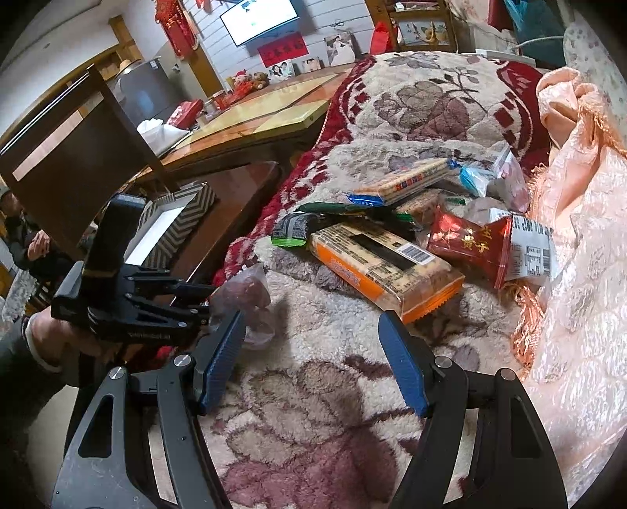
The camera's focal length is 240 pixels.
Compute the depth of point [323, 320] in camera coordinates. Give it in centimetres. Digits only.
19.0
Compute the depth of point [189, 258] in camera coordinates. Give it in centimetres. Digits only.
30.8
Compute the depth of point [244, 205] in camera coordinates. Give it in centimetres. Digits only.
34.0
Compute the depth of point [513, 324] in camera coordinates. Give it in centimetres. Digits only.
12.6
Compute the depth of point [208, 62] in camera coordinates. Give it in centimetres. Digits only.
180.2
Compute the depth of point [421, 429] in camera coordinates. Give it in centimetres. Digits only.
11.3
